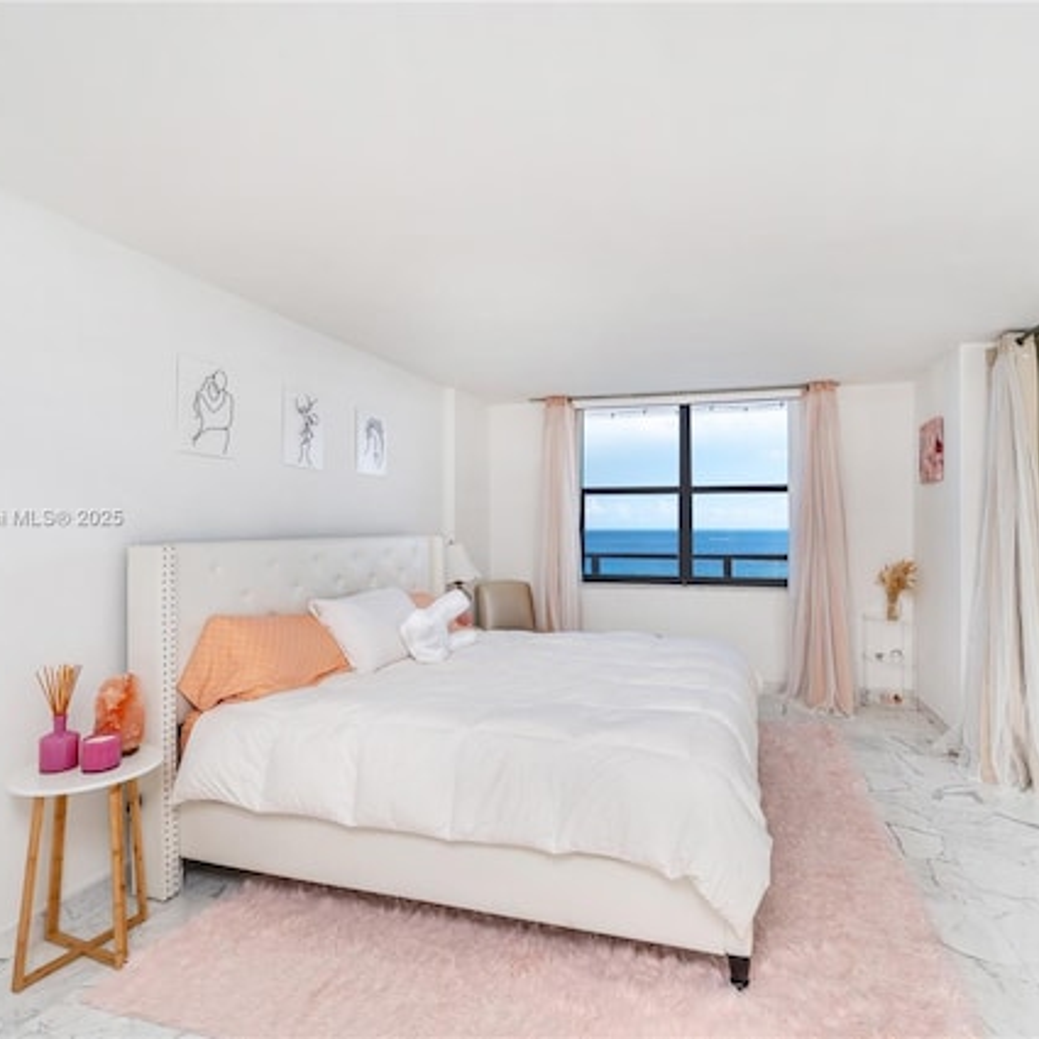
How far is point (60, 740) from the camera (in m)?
1.83
